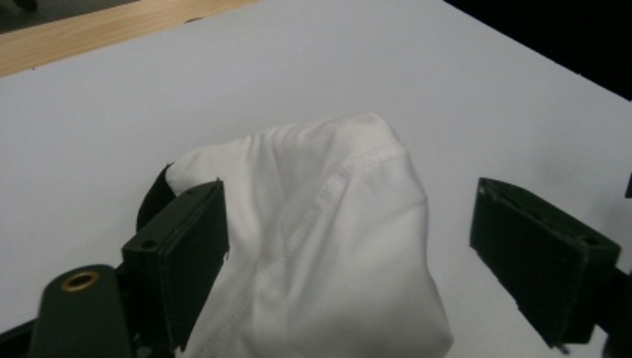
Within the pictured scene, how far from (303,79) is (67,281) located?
233mm

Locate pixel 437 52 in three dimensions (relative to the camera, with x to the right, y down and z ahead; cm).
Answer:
(11.8, -12.3, 31.4)

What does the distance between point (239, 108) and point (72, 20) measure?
217mm

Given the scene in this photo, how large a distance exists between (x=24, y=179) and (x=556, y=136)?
376mm

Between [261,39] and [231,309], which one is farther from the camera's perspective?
[261,39]

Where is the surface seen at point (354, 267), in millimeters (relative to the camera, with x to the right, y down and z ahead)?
(10, 23, 86)

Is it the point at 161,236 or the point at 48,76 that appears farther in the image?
the point at 48,76

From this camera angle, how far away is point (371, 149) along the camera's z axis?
10.5 cm

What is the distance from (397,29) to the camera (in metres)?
0.332

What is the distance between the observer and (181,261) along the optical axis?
0.068 metres

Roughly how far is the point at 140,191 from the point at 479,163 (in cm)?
22.9

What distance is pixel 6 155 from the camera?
0.194 metres

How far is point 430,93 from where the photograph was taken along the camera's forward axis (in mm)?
277

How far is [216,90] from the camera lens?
24.8 centimetres

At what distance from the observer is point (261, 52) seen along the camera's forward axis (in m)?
0.281

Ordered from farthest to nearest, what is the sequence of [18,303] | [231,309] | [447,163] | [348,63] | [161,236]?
[348,63], [447,163], [18,303], [231,309], [161,236]

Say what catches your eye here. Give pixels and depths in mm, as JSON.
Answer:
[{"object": "cloth", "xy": [328, 217], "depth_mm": 96}]

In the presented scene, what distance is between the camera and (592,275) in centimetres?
6.3
